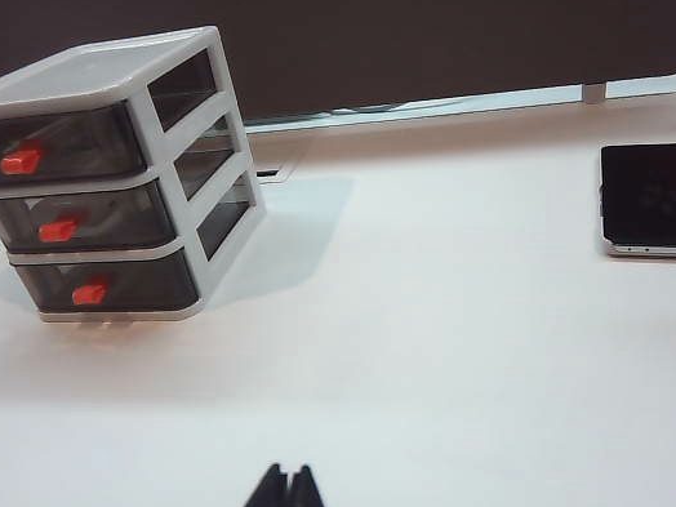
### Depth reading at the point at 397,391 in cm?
30.9

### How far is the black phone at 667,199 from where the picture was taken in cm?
40.5

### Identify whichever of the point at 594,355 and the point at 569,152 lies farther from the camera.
point at 569,152

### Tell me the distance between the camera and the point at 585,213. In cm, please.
42.9

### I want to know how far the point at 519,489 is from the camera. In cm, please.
24.8

